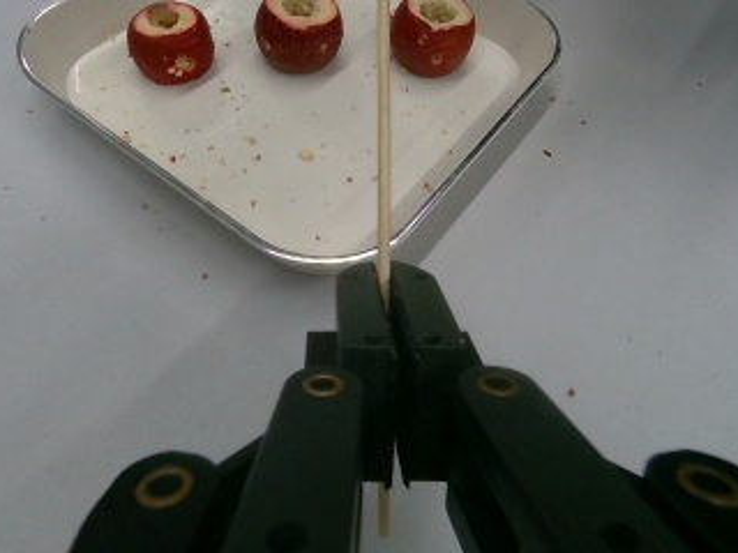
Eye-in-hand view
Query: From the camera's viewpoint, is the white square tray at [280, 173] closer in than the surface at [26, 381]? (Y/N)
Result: N
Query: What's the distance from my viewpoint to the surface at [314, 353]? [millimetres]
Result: 83
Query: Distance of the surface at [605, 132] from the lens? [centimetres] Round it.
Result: 19
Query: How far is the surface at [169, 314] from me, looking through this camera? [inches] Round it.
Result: 5
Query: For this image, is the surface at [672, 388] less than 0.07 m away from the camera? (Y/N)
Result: N
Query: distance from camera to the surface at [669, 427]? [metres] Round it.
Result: 0.14
